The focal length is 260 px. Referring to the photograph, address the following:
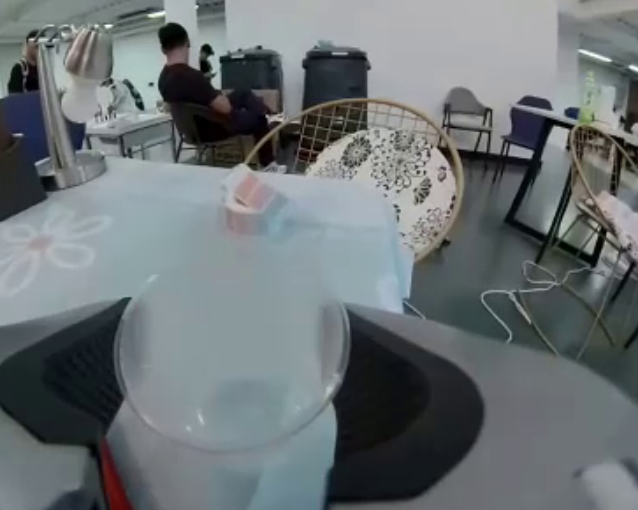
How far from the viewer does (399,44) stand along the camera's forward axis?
86.42 inches

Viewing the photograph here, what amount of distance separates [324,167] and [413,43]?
8.235 feet

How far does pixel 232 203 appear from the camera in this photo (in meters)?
0.237

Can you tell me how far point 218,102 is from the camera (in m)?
1.300

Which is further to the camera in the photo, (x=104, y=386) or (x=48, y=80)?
(x=48, y=80)

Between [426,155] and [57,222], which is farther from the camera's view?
[426,155]

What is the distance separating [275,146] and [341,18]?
165.2cm

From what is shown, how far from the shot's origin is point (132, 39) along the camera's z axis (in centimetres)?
301.5

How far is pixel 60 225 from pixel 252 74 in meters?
2.301

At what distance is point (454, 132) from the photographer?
104.45 inches

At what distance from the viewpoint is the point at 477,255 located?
142.5cm

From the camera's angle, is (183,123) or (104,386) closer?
(104,386)

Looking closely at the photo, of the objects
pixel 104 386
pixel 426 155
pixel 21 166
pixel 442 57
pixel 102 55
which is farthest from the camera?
pixel 442 57

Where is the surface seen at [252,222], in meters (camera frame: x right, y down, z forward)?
(-0.060, -0.029, 0.240)

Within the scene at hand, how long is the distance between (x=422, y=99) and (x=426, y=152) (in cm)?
243.7

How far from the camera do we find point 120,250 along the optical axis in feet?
0.657

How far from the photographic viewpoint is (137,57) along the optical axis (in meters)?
3.221

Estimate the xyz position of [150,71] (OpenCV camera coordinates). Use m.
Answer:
(-2.976, -3.304, 3.387)

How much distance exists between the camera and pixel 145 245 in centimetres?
21.2

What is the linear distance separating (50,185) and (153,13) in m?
5.273

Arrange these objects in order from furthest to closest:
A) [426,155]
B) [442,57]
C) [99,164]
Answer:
[442,57] > [426,155] > [99,164]

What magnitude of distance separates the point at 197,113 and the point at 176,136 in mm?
898

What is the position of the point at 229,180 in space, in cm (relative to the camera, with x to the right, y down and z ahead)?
(-8.1, -6.7, 22.8)
